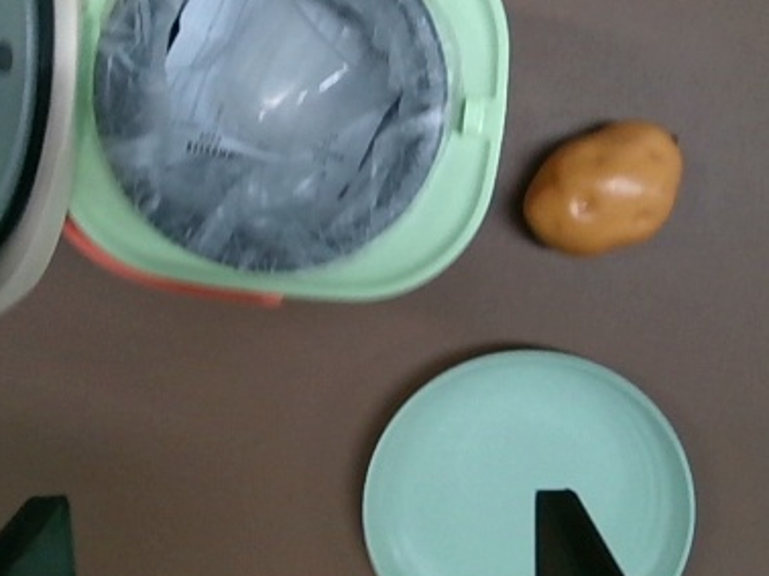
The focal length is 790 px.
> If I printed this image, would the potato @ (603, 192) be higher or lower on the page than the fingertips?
higher
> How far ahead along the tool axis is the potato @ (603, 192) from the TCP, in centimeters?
approx. 27.5cm
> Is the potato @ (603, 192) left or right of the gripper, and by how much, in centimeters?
right 13.9cm
